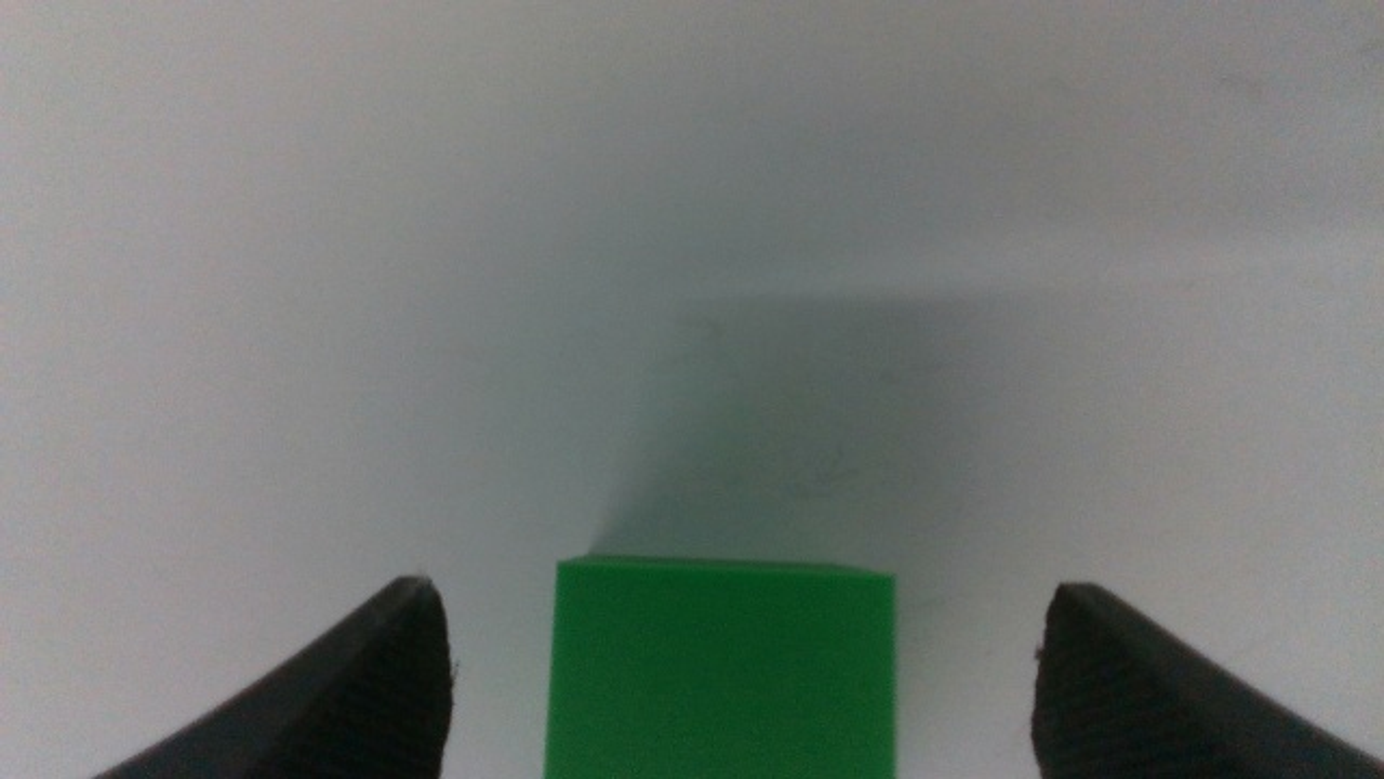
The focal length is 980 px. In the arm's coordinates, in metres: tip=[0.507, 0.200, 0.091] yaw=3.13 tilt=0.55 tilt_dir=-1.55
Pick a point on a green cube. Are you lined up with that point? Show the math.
Green cube: pixel (723, 658)
Going straight down, the gripper lands at: (741, 637)
Gap right in the image ≈ -0.003 m
Gap up in the image ≈ -0.003 m
Image right, in the arm's axes = (cos(yaw), sin(yaw)) = (cos(3.13), sin(3.13)) = (-1.000, 0.012)
Image up, in the arm's axes = (-sin(yaw), cos(yaw)) = (-0.012, -1.000)
Move = gap right × image right + gap up × image up = -0.003 × (-1.000, 0.012) + (-0.003) × (-0.012, -1.000) = (0.003, 0.003) m
Goal = tip + move = (0.507, 0.200) + (0.003, 0.003) = (0.510, 0.203) m
Distance to move = √(0.003² + 0.003²) = 0.004 m
Lined up (within 0.02 m)? 0.004 < 0.02, so yes
